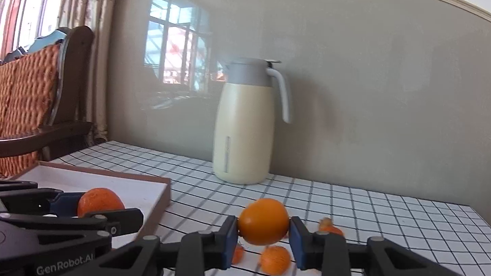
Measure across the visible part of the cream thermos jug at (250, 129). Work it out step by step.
Real size ~ 27.5 cm
Endpoints: (241, 183), (264, 60)
Size in the image = sqrt((264 - 241)**2 + (183 - 60)**2) = 125 px
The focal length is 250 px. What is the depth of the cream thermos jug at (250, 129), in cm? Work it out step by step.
Distance from the camera = focal length * real size / size in the image = 250 * 27.5 / 125 = 55.0 cm
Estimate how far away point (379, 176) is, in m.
0.626
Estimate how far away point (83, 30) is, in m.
0.619
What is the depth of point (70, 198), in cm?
14.9
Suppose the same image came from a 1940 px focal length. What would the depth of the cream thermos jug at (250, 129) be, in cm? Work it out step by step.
Distance from the camera = focal length * real size / size in the image = 1940 * 27.5 / 125 = 426.8 cm
